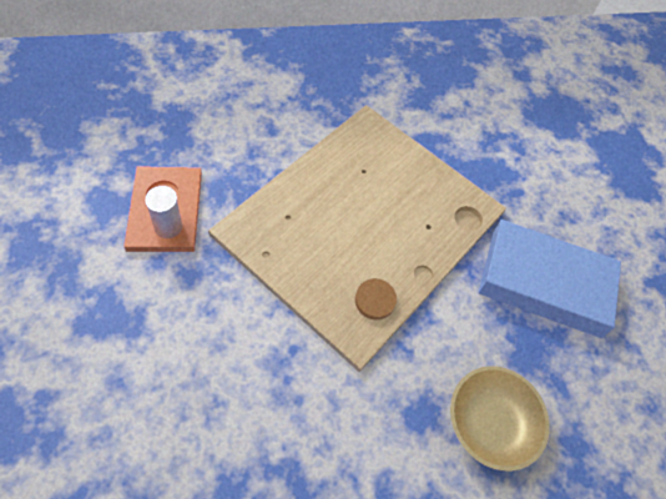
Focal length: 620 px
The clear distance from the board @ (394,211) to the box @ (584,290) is 0.5 cm.
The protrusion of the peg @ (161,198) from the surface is 4.4 cm.
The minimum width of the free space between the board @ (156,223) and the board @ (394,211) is 1.1 cm.
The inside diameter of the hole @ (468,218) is 2.7 cm.
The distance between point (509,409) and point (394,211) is 19.5 cm.
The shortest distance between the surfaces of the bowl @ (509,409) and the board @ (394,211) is 6.5 cm.
